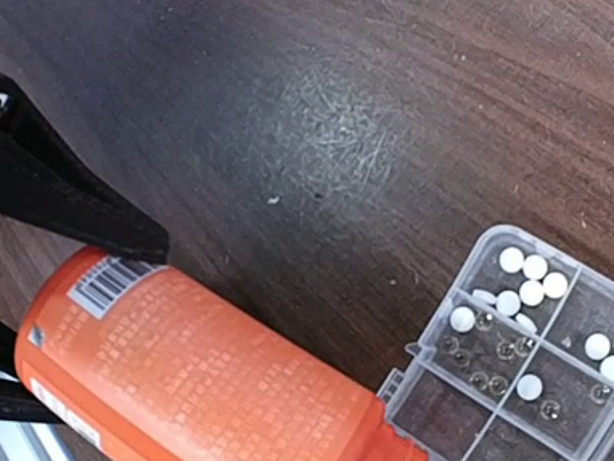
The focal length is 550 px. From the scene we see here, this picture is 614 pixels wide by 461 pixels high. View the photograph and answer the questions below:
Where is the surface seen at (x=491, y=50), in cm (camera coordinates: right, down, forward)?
(7.1, -7.0, 19.5)

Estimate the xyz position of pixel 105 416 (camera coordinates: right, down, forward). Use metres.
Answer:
(-0.046, 0.042, 0.113)

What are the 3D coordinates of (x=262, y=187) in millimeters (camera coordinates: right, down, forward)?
(-18, -17, 219)

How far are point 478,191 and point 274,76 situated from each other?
0.334ft

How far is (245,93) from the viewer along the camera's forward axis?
0.234 metres

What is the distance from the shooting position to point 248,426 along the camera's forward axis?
0.111 m

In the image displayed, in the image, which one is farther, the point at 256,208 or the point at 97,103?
the point at 97,103

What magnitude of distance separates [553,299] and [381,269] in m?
0.061

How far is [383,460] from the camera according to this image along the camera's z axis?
11.5 cm

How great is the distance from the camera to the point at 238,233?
21.9 centimetres

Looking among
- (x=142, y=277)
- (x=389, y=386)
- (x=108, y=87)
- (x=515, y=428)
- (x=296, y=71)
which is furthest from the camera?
(x=108, y=87)

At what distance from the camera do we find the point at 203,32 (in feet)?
0.835

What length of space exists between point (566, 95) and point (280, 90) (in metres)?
0.116

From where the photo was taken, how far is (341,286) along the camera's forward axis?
196 millimetres

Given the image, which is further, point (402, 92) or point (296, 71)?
point (296, 71)

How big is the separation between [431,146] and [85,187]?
0.121 meters

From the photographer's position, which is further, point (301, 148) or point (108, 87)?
point (108, 87)

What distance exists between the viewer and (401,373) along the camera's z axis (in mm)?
180

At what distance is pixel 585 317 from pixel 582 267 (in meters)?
0.016

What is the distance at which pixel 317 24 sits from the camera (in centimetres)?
22.9

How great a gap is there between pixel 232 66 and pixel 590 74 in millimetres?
153

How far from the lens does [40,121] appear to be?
0.147 m

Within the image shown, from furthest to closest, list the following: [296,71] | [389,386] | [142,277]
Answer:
1. [296,71]
2. [389,386]
3. [142,277]
